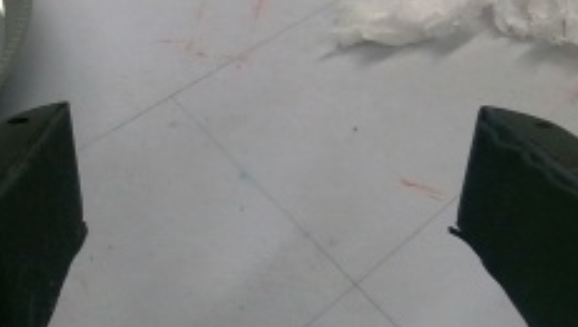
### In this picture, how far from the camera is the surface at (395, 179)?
18.1 centimeters

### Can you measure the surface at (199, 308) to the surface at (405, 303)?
5.8 centimeters

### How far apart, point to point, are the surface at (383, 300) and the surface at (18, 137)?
10.8 centimeters

